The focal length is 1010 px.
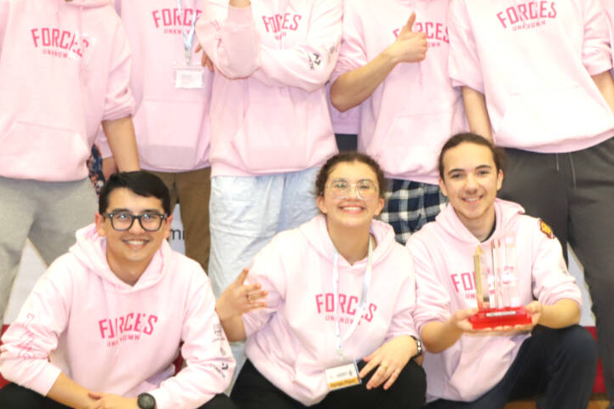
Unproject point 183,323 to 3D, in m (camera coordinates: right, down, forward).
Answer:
(-0.39, 0.37, 3.17)

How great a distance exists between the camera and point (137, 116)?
3725mm

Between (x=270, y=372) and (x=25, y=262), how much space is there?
1.52m

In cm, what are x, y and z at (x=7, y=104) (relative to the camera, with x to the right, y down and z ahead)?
(-100, -34, 338)

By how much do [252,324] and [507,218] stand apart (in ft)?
2.96

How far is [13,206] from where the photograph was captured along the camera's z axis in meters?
3.42

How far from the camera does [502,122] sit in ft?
11.3

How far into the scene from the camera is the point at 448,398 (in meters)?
3.36

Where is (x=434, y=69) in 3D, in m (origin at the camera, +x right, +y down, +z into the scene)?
(0.45, -0.48, 3.55)

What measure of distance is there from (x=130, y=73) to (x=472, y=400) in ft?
5.50

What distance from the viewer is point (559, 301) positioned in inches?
126

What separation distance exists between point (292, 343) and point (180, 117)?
98cm

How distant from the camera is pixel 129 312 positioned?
3156 millimetres

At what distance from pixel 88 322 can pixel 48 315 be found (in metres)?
0.13

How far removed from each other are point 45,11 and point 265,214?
3.38 feet

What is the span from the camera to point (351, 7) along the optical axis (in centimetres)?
362

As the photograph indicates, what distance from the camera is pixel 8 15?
11.2 ft

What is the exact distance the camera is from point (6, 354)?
9.81 ft
